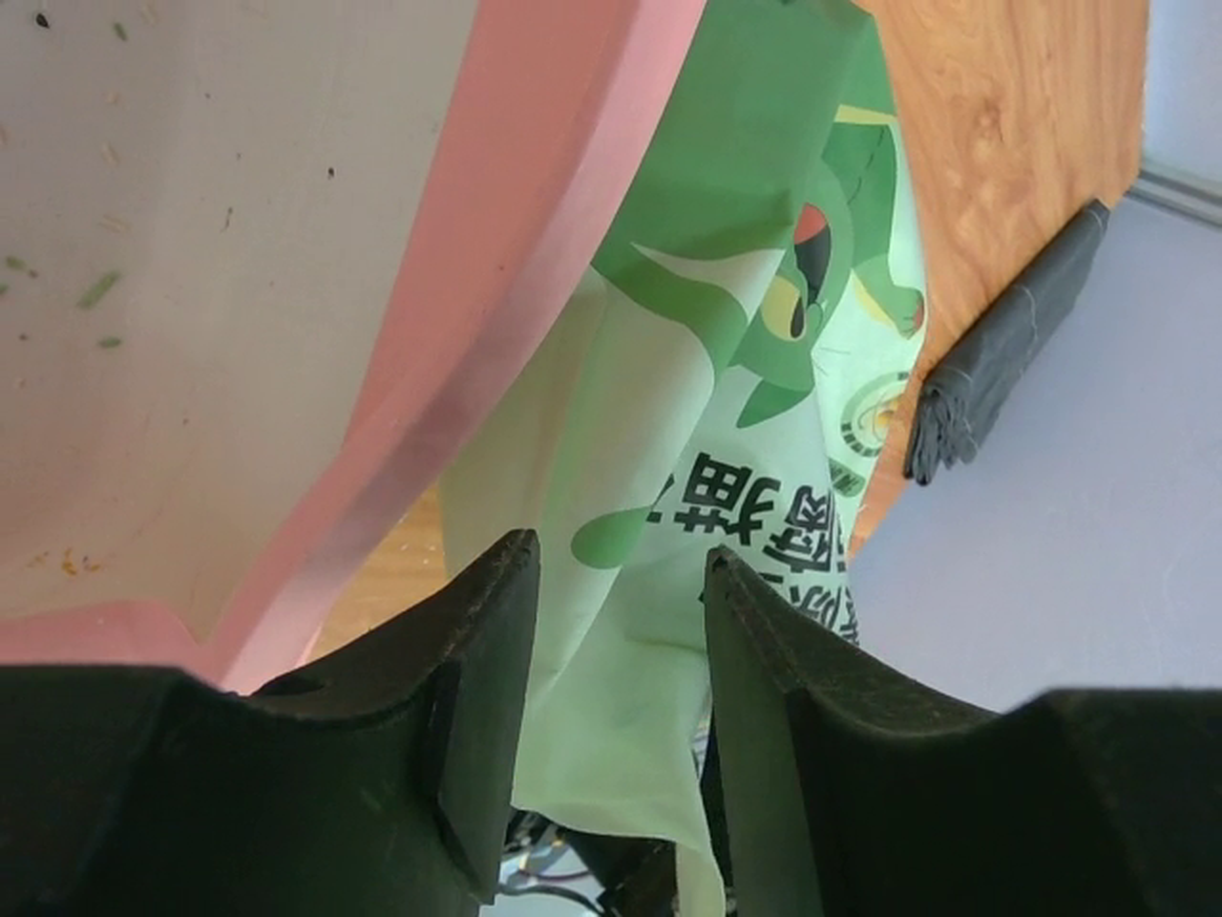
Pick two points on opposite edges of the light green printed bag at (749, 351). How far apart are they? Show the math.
Real span ~ 21.3 cm
Edges: (528, 808), (885, 74)
Span in the image = sqrt((885 - 528)**2 + (808 - 74)**2) = 816 px
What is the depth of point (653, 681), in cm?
19.2
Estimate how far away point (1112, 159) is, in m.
0.645
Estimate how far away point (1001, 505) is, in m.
0.790
